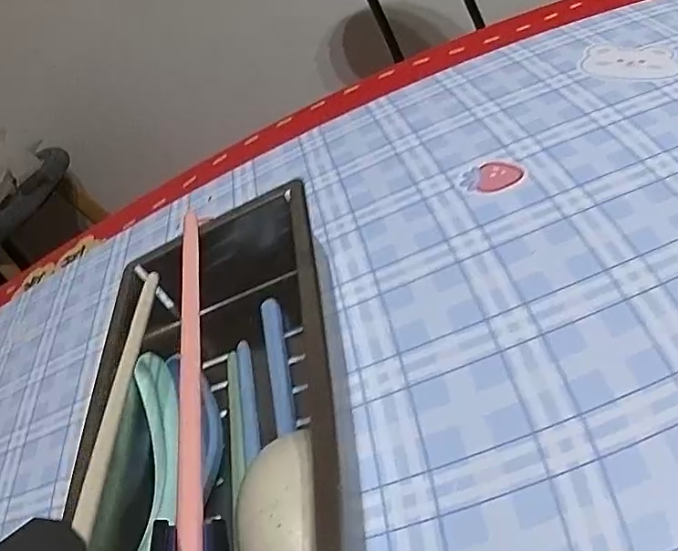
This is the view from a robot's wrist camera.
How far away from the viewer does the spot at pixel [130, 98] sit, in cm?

Approx. 105.2 centimeters

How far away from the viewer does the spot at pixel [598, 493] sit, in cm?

Approx. 13.7 centimeters

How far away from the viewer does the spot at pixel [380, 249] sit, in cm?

Approx. 25.1 centimeters

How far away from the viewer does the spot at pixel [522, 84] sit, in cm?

Approx. 30.8 centimeters

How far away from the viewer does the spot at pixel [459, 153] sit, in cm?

Approx. 28.2 centimeters

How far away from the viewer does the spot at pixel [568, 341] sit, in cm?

Approx. 17.8 centimeters

